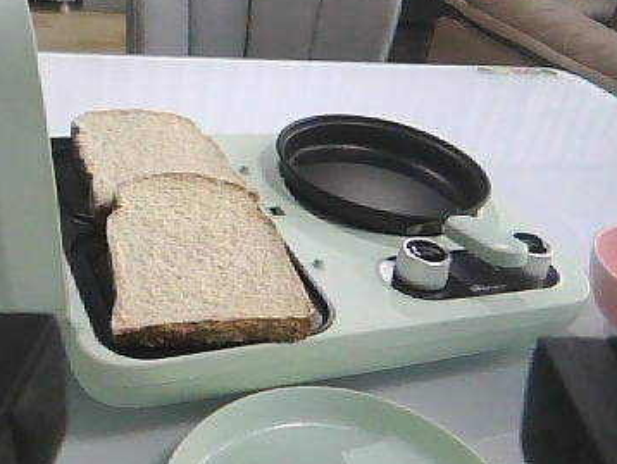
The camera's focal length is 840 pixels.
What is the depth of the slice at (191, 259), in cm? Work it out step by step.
Physical size ~ 10.1 cm
Edges: (112, 264), (286, 254)
Apparent size = sqrt((286 - 112)**2 + (264 - 254)**2) = 174 px
Depth = focal length * physical size / apparent size = 840 * 10.1 / 174 = 48.8 cm
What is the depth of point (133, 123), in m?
0.625
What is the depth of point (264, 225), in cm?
52.0
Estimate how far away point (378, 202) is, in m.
0.624
